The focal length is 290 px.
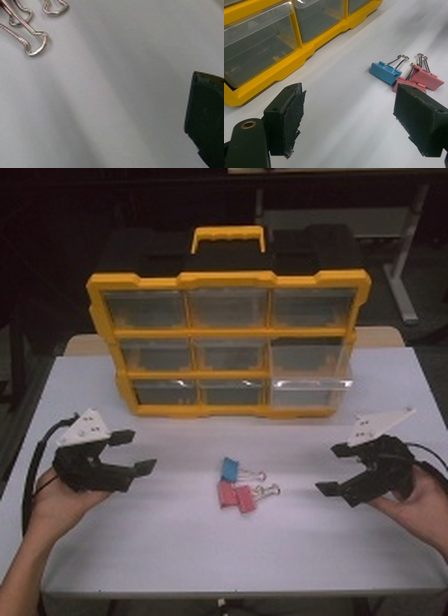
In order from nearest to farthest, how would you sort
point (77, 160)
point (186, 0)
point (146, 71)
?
point (77, 160)
point (146, 71)
point (186, 0)

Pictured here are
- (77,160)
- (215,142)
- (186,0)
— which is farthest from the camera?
(186,0)

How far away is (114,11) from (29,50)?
7.0cm

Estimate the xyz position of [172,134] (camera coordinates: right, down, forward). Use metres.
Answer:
(0.035, 0.030, 0.181)

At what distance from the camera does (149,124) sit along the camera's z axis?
182mm

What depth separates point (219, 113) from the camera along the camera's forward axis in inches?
3.56

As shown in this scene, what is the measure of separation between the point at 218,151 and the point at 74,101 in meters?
0.106

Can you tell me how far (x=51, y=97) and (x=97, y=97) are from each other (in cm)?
2.9

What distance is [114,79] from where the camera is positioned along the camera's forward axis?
19.2cm

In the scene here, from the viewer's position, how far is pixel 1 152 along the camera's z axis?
0.537 ft

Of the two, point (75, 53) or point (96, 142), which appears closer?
point (96, 142)

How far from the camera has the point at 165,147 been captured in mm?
177

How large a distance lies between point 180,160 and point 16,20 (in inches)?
5.64

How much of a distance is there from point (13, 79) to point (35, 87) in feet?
0.054

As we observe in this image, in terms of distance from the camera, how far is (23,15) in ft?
0.670

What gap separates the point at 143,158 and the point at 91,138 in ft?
0.105

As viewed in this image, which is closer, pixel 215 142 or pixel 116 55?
pixel 215 142

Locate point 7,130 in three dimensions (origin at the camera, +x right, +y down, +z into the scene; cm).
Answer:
(-6.4, 2.9, 16.9)

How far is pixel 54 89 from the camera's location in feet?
0.602

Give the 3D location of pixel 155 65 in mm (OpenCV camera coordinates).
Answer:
(28, -13, 199)

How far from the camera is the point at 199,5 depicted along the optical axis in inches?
8.80

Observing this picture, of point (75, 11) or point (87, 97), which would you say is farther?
point (75, 11)

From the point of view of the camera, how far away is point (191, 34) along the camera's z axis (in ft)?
0.696
